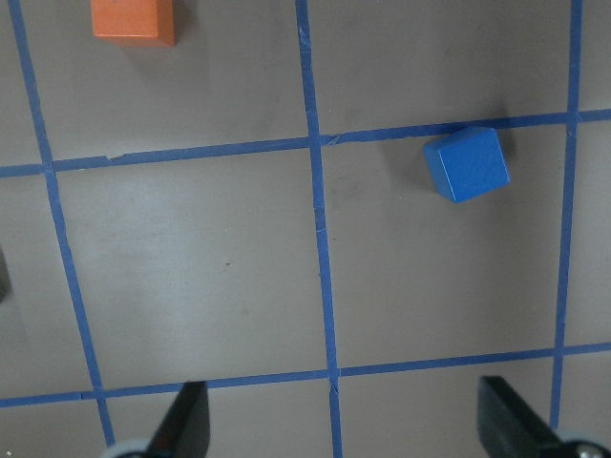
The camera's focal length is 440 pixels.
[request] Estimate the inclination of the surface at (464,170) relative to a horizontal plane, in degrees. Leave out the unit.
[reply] 2
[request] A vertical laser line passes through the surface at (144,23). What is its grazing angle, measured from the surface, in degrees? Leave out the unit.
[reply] 88
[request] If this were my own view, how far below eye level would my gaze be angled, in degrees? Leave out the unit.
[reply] 76
